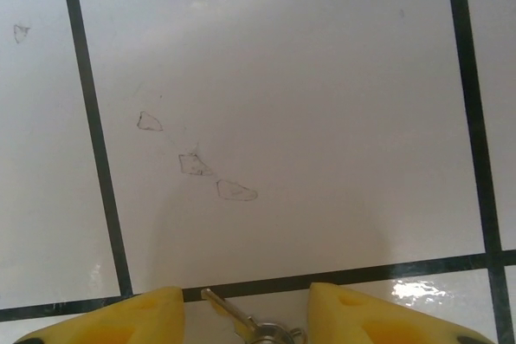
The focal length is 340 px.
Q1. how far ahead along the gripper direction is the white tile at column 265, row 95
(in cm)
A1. 2.3 centimetres

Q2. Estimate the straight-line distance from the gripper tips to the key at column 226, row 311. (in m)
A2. 0.008 metres

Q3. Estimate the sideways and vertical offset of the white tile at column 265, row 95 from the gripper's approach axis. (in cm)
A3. right by 0.5 centimetres and up by 5.1 centimetres

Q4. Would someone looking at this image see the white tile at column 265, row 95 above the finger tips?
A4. yes

